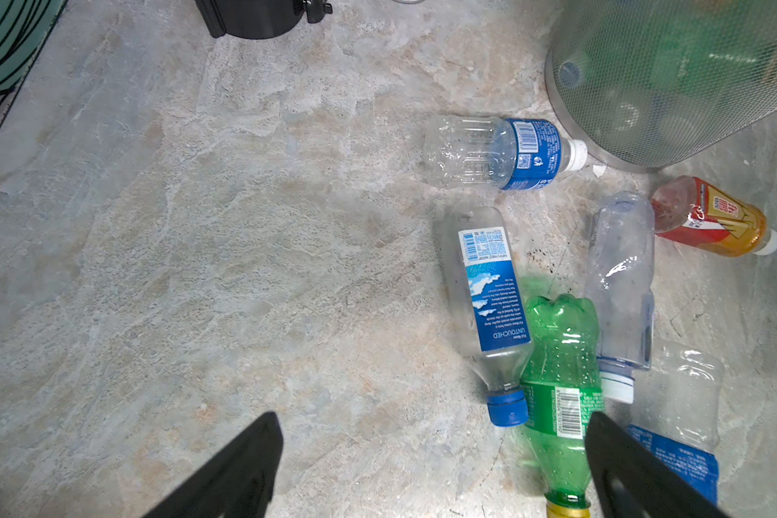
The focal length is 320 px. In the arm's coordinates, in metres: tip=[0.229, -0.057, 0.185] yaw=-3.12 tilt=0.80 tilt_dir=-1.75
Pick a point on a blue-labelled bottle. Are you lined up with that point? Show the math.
Blue-labelled bottle: pixel (495, 344)
Going straight down, the gripper lands at: (385, 379)
Gap right in the image ~ 0.076 m
Gap up in the image ~ 0.025 m
Image right, in the arm's axes = (cos(yaw), sin(yaw)) = (cos(-3.12), sin(-3.12)) = (-1.000, -0.022)
Image up, in the arm's axes = (-sin(yaw), cos(yaw)) = (0.022, -1.000)
Move = gap right * image right + gap up * image up = 0.076 * (-1.000, -0.022) + 0.025 * (0.022, -1.000) = (-0.075, -0.027) m
New position = tip + move = (0.229, -0.057) + (-0.075, -0.027) = (0.154, -0.084) m
Length of the move = sqrt((-0.075)**2 + (-0.027)**2) = 0.080 m
Lined up (within 0.02 m)? 0.080 >= 0.02, so no
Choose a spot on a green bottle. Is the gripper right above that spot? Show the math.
Green bottle: pixel (561, 377)
Going straight down, the gripper lands at: (385, 379)
Gap right in the image ~ 0.127 m
Gap up in the image ~ 0.002 m
Image right, in the arm's axes = (cos(yaw), sin(yaw)) = (cos(-3.12), sin(-3.12)) = (-1.000, -0.022)
Image up, in the arm's axes = (-sin(yaw), cos(yaw)) = (0.022, -1.000)
Move = gap right * image right + gap up * image up = 0.127 * (-1.000, -0.022) + 0.002 * (0.022, -1.000) = (-0.127, -0.005) m
New position = tip + move = (0.229, -0.057) + (-0.127, -0.005) = (0.102, -0.062) m
Length of the move = sqrt((-0.127)**2 + (-0.005)**2) = 0.127 m
Lined up (within 0.02 m)? 0.127 >= 0.02, so no
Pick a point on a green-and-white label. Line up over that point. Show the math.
Green-and-white label: pixel (561, 406)
Going straight down, the gripper lands at: (385, 379)
Gap right in the image ~ 0.125 m
Gap up in the image ~ -0.017 m
Image right, in the arm's axes = (cos(yaw), sin(yaw)) = (cos(-3.12), sin(-3.12)) = (-1.000, -0.022)
Image up, in the arm's axes = (-sin(yaw), cos(yaw)) = (0.022, -1.000)
Move = gap right * image right + gap up * image up = 0.125 * (-1.000, -0.022) + (-0.017) * (0.022, -1.000) = (-0.125, 0.014) m
New position = tip + move = (0.229, -0.057) + (-0.125, 0.014) = (0.104, -0.043) m
Length of the move = sqrt((-0.125)**2 + 0.014**2) = 0.126 m
Lined up to begin with (within 0.02 m)? 0.126 >= 0.02, so no
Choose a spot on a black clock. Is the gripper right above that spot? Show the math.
Black clock: pixel (253, 2)
Going straight down, the gripper lands at: (385, 379)
Gap right in the image ~ -0.136 m
Gap up in the image ~ 0.308 m
Image right, in the arm's axes = (cos(yaw), sin(yaw)) = (cos(-3.12), sin(-3.12)) = (-1.000, -0.022)
Image up, in the arm's axes = (-sin(yaw), cos(yaw)) = (0.022, -1.000)
Move = gap right * image right + gap up * image up = -0.136 * (-1.000, -0.022) + 0.308 * (0.022, -1.000) = (0.143, -0.305) m
New position = tip + move = (0.229, -0.057) + (0.143, -0.305) = (0.372, -0.362) m
Length of the move = sqrt(0.143**2 + (-0.305)**2) = 0.337 m
Lined up (within 0.02 m)? 0.337 >= 0.02, so no
